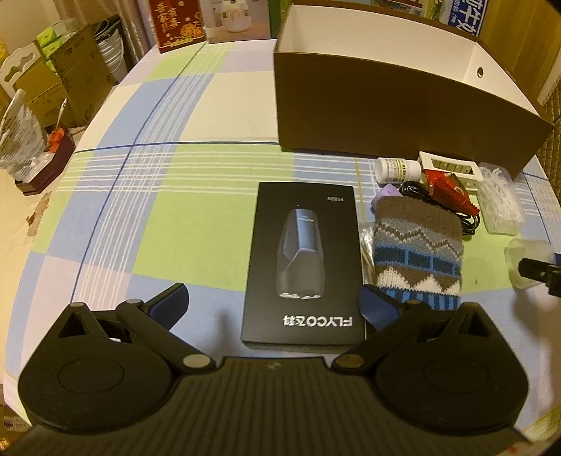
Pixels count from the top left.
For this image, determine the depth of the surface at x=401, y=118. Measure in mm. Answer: ~221 millimetres
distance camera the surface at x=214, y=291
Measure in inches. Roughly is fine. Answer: ~8 inches
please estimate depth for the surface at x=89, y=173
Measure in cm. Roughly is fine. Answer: ~29 centimetres
